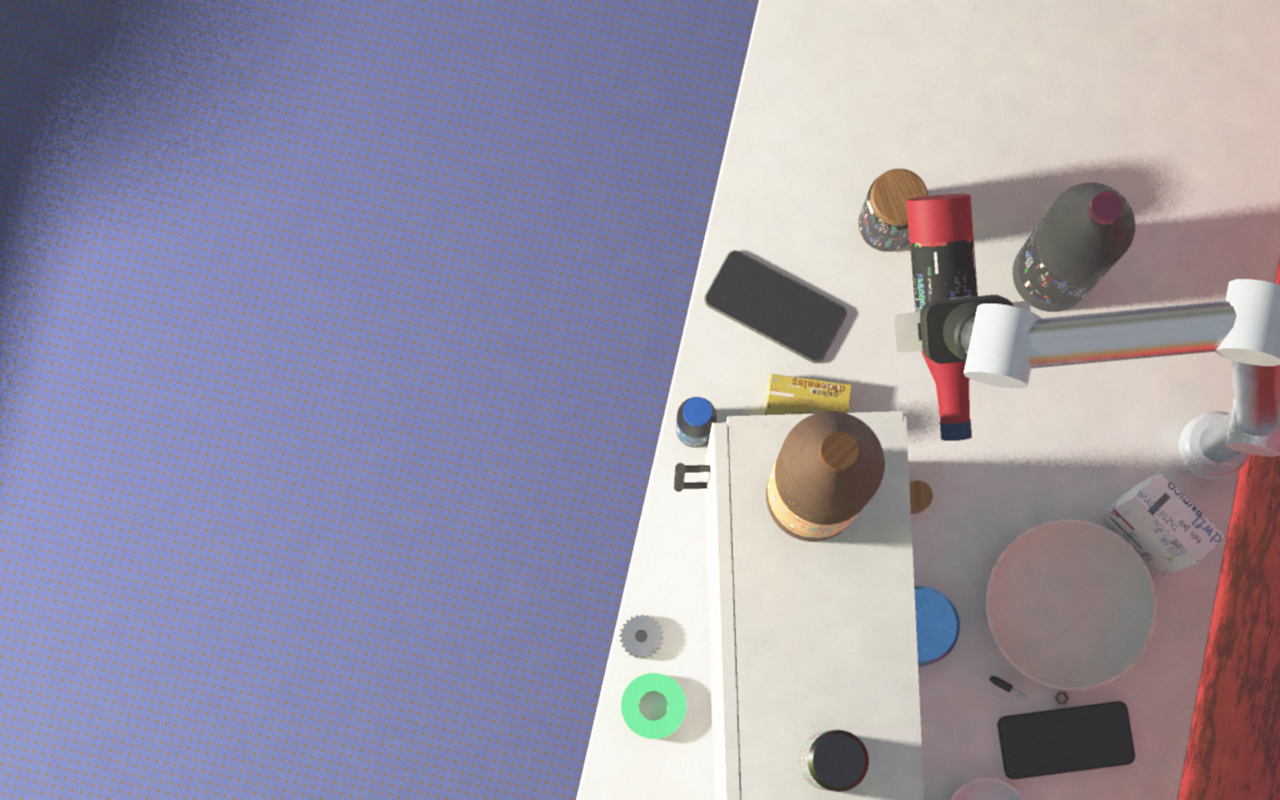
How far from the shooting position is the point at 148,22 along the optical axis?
3517mm

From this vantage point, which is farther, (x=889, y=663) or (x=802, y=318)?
(x=802, y=318)

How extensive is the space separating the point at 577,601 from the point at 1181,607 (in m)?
1.127

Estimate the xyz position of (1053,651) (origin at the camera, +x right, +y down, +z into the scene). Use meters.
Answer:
(0.446, 0.271, 2.467)

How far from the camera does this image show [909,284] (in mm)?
2536

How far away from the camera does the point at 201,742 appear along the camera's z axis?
3346mm

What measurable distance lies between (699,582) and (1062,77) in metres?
0.700

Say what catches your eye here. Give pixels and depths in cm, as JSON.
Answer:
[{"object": "plug", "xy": [1005, 685], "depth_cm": 245.7}, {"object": "gear", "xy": [641, 626], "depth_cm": 246.3}]

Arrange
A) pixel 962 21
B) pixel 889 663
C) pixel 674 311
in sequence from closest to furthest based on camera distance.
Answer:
pixel 889 663
pixel 962 21
pixel 674 311

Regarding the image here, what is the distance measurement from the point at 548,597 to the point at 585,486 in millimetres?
173

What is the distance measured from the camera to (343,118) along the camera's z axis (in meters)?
3.492

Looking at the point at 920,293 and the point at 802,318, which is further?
the point at 802,318

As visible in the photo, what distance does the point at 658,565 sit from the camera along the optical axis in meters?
2.489

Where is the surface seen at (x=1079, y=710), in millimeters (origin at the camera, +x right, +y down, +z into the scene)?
(471, 333, 2454)

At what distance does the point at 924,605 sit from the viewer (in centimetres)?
244.5

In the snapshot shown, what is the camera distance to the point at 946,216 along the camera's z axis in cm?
212.6

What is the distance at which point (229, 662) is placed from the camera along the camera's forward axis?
3364 mm

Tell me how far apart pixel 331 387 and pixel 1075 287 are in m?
1.383
